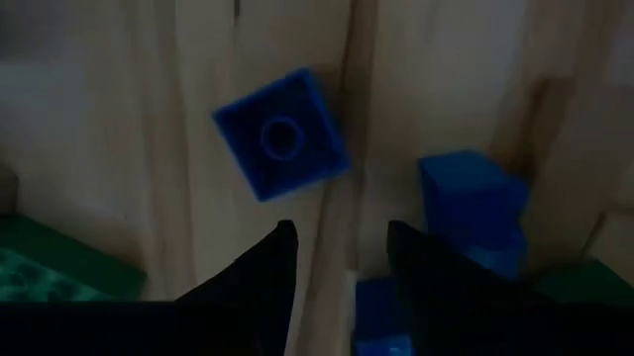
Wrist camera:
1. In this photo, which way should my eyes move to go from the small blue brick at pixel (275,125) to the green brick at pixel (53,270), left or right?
left
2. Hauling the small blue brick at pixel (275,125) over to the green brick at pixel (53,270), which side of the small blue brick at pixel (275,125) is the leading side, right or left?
left
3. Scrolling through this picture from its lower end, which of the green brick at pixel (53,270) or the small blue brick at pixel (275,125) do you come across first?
the green brick
